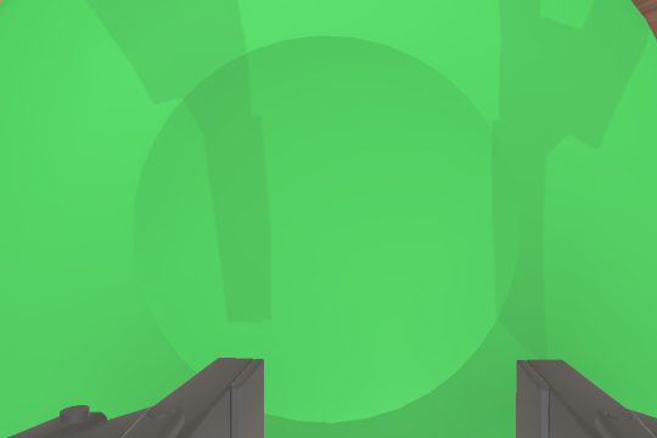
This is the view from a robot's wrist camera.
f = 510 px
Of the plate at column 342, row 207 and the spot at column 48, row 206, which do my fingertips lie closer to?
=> Nearer: the plate
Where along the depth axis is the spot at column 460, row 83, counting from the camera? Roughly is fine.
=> I'd estimate 6 inches.
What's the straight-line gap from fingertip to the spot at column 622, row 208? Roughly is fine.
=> Around 3 inches, I'd say.
